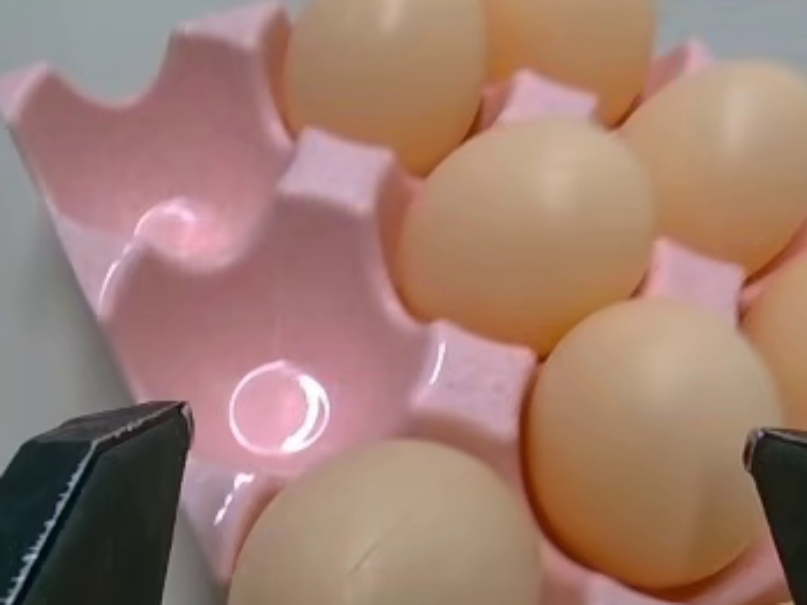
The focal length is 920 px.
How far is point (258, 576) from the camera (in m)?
0.114
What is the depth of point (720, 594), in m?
0.133
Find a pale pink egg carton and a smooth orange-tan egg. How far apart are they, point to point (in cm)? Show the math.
Pale pink egg carton: pixel (228, 283), depth ≈ 16.0 cm
Smooth orange-tan egg: pixel (383, 63), depth ≈ 16.6 cm
Gap across the image ≈ 4.9 cm
Depth gap = 16.6 - 16.0 = 0.6 cm
Distance = sqrt(gap across the image^2 + depth gap^2) = sqrt(4.9^2 + 0.6^2) = 4.9 cm
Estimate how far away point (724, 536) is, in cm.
13.3
